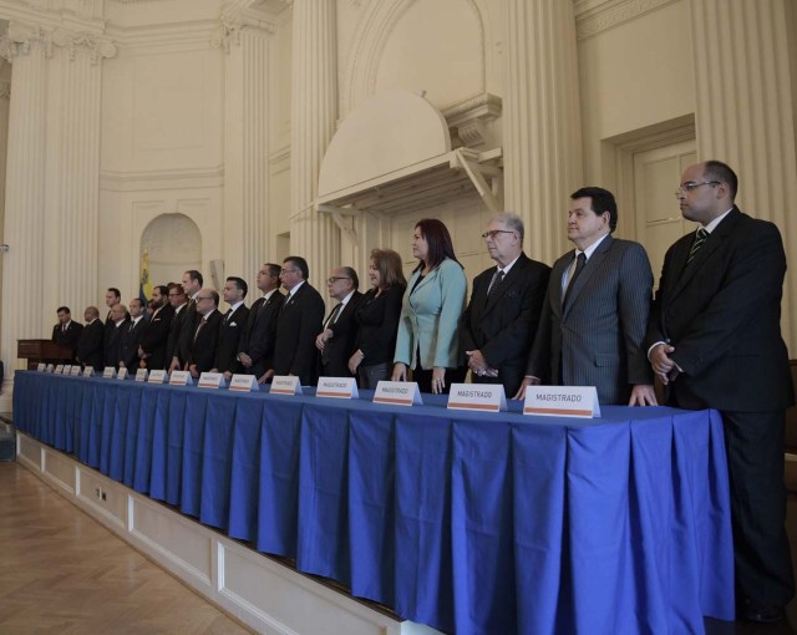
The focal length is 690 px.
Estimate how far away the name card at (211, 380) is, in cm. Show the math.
Opposite edges: (197, 381), (225, 382)
Physical size ~ 13.8 cm
Apparent size = sqrt((225 - 197)**2 + (382 - 381)**2) = 28 px
Depth = focal length * physical size / apparent size = 690 * 13.8 / 28 = 340.1 cm
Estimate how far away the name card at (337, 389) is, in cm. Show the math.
Opposite edges: (316, 387), (357, 388)
Physical size ~ 15.3 cm
Apparent size = sqrt((357 - 316)**2 + (388 - 387)**2) = 41 px
Depth = focal length * physical size / apparent size = 690 * 15.3 / 41 = 257.5 cm
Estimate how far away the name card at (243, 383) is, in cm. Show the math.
Opposite edges: (229, 382), (258, 383)
Physical size ~ 12.8 cm
Apparent size = sqrt((258 - 229)**2 + (383 - 382)**2) = 29 px
Depth = focal length * physical size / apparent size = 690 * 12.8 / 29 = 304.6 cm
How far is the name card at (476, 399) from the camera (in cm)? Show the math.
Opposite edges: (448, 396), (506, 398)
Physical size ~ 16.9 cm
Apparent size = sqrt((506 - 448)**2 + (398 - 396)**2) = 58 px
Depth = focal length * physical size / apparent size = 690 * 16.9 / 58 = 201.1 cm
